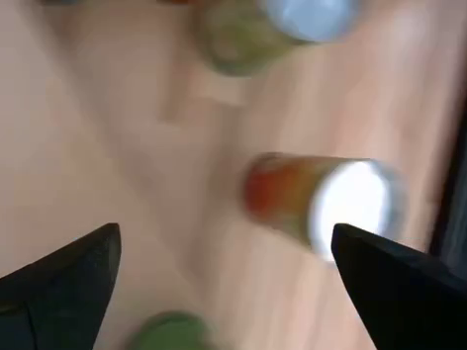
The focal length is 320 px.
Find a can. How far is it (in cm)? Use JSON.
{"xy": [308, 192], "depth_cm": 19.3}
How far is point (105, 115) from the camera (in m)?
0.23
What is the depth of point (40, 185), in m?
0.18
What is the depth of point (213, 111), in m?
0.26
